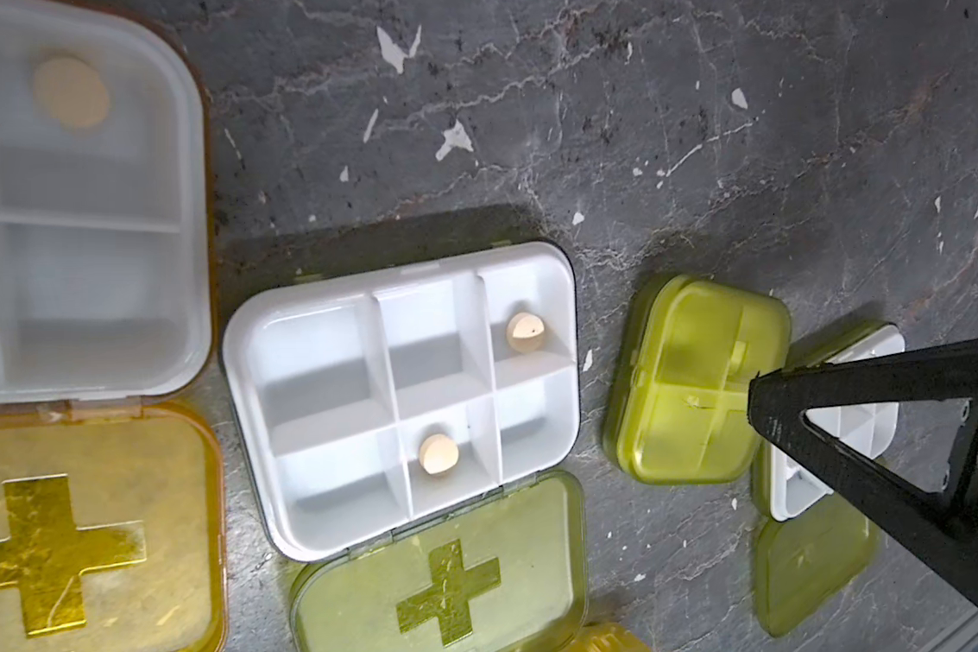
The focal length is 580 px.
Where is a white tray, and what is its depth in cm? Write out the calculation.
Location: (366, 363)
Opposite edges: (244, 436), (574, 359)
Size in the image = √((574 - 244)² + (436 - 359)²) = 339 px
Actual size ≈ 8.9 cm
Distance from the camera = focal length × actual size / size in the image = 580 × 8.9 / 339 = 15.2 cm
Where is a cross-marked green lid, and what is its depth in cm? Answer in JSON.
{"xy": [457, 604], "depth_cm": 19.2}
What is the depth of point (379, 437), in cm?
14.3
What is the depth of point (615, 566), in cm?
23.7
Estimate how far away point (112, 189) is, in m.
0.115
